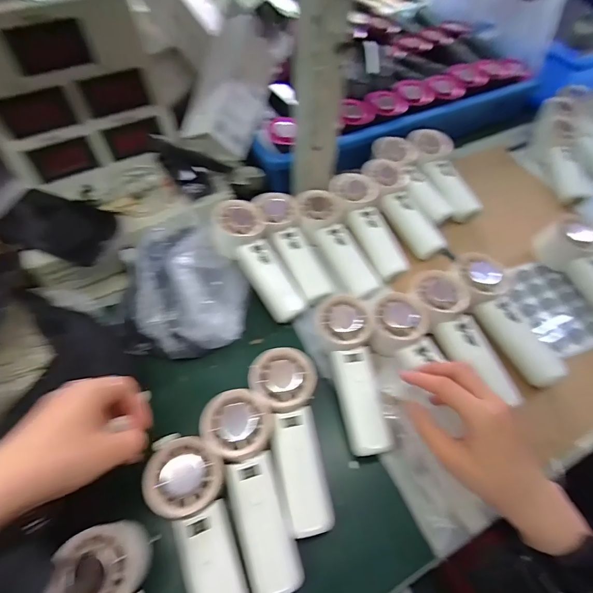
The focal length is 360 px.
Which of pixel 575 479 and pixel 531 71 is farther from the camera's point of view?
pixel 531 71

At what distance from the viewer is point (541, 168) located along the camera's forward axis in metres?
0.594

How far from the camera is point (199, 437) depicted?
0.310m

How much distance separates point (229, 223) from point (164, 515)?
11.61 inches

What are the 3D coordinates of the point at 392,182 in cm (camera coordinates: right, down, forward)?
(13.6, -16.0, 50.3)

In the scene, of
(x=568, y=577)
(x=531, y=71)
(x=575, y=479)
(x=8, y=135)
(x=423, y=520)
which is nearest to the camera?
(x=568, y=577)

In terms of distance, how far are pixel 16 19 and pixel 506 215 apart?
670 mm

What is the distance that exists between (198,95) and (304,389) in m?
0.437

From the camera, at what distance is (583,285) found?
446 mm

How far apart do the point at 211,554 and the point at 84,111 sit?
1.644 feet

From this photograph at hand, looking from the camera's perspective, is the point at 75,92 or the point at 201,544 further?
the point at 75,92

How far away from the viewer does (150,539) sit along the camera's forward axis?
0.310m

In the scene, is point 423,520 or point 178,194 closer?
point 423,520

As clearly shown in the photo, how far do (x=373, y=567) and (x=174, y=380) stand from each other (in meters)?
0.264

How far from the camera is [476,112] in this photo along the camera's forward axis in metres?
0.591

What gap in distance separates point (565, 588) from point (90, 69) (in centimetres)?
67.3

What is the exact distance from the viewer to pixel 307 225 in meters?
0.467

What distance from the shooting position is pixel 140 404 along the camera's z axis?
0.966ft

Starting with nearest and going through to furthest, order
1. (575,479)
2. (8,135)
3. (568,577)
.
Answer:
(568,577), (8,135), (575,479)

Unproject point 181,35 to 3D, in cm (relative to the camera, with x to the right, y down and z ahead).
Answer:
(-17.9, -40.5, 55.3)

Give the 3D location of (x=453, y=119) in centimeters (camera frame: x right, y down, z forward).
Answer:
(25.0, -28.2, 56.9)

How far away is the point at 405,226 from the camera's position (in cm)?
47.7

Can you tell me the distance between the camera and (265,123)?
51.1 cm
